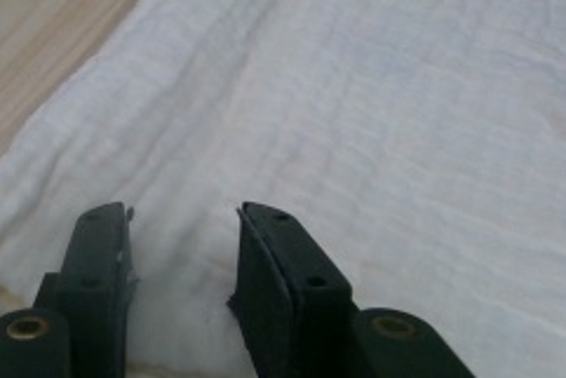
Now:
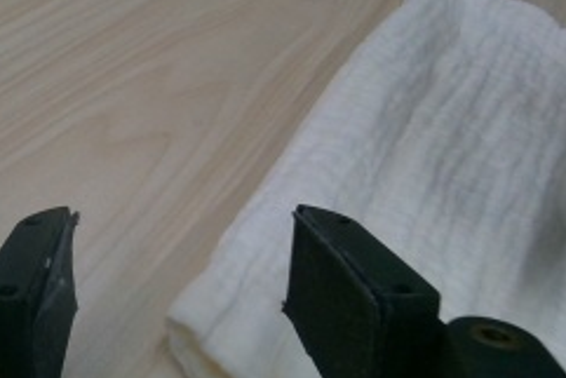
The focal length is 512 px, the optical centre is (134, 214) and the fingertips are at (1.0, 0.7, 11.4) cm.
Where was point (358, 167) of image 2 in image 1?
[224, 19]
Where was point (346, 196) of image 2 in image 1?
[205, 56]
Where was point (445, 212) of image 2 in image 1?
[340, 69]
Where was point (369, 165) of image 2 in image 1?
[241, 17]
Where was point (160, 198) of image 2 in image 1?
out of view
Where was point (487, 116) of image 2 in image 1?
out of view
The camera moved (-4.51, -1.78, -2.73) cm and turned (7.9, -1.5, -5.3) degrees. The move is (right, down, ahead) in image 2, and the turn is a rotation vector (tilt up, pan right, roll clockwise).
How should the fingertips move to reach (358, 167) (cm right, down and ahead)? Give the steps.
Match in image 1: (224, 19)
Lens distortion: small
With the camera's turn undone = (224, 19) rotated by (-7.9, 1.5, 5.3) degrees = (248, 105)
Disparity in x = 248 − 358 = -110 px
Pixels from centre = 248 − 134 = 114 px
Depth = (focal length × move right − pixels from centre × move ahead) / disparity = (512 × (-4.51) − 114 × (-2.73)) / (-110) = (-2309.12 − (-311.22)) / (-110) = -1997.9 / (-110) = 18.2 cm
Right of the camera = (x − centre x) × depth / focal length = (358 − 134) × 18.2 / 512 = 8.0 cm
Down from the camera = (y − centre y) × depth / focal length = (167 − 214) × 18.2 / 512 = -1.7 cm
Offset = (right, down, depth) − fingertips = (8.0, -1.7, 18.2) − (1.0, 0.7, 11.4) = (7.0, -2.4, 6.8) cm
Between the fingers? no
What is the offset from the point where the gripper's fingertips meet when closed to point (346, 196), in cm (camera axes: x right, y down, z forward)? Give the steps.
Match in image 1: (205, 56)
Lens distortion: small
With the camera's turn undone = (205, 56) rotated by (-7.9, 1.5, 5.3) degrees = (227, 138)
Disparity in x = 227 − 346 = -119 px
Pixels from centre = 227 − 134 = 93 px
Depth = (focal length × move right − pixels from centre × move ahead) / disparity = (512 × (-4.51) − 93 × (-2.73)) / (-119) = (-2309.12 − (-253.89)) / (-119) = -2055.23 / (-119) = 17.3 cm
Right of the camera = (x − centre x) × depth / focal length = (346 − 134) × 17.3 / 512 = 7.2 cm
Down from the camera = (y − centre y) × depth / focal length = (196 − 214) × 17.3 / 512 = -0.6 cm
Offset = (right, down, depth) − fingertips = (7.2, -0.6, 17.3) − (1.0, 0.7, 11.4) = (6.2, -1.3, 5.9) cm
Between the fingers? no
